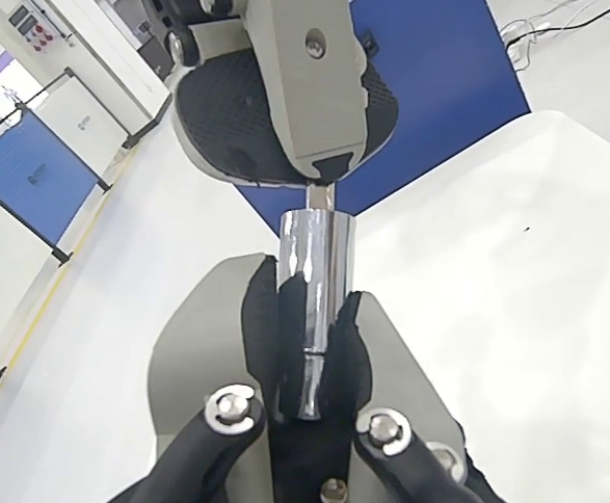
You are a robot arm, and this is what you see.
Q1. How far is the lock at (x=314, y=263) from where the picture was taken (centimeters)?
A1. 11.7 cm.

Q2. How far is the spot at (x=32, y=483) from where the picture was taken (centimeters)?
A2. 194.2 cm.

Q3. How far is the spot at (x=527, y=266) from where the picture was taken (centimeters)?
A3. 44.4 cm.

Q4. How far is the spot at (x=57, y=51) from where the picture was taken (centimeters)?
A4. 594.3 cm.

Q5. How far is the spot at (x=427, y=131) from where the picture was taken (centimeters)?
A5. 69.0 cm.

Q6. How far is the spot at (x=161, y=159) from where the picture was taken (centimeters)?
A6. 483.7 cm.

